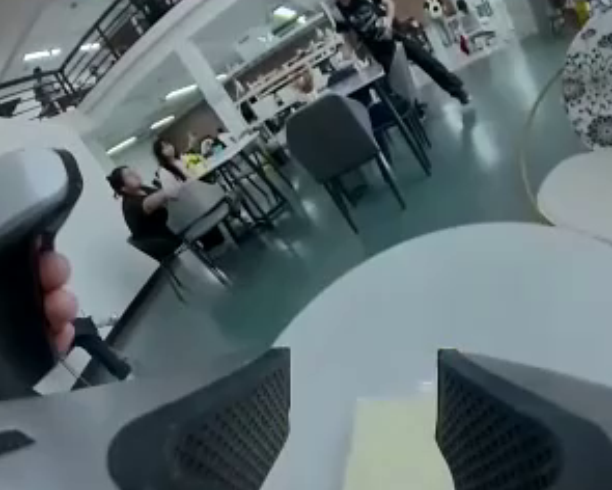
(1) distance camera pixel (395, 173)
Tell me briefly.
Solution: Around 2.21 m.
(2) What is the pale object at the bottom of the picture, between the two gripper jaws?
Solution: It is a flat, pale yellow item that looks like a sheet of paper or a cloth.
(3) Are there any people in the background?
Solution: Yes, there are people sitting and standing in the background.
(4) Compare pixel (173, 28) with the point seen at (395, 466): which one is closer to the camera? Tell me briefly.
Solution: The closer one is the point seen at (395, 466).
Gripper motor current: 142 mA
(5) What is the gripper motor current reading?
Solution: The gripper motor current is 142 mA.
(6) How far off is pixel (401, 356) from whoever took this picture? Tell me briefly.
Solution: Looks like 0.33 m.
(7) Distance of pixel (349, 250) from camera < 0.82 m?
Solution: no
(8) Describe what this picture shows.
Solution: A tilted view past two dark gripper jaws shows a round white table with a pale yellow item on it, and behind it a room with chairs, tables and several people.
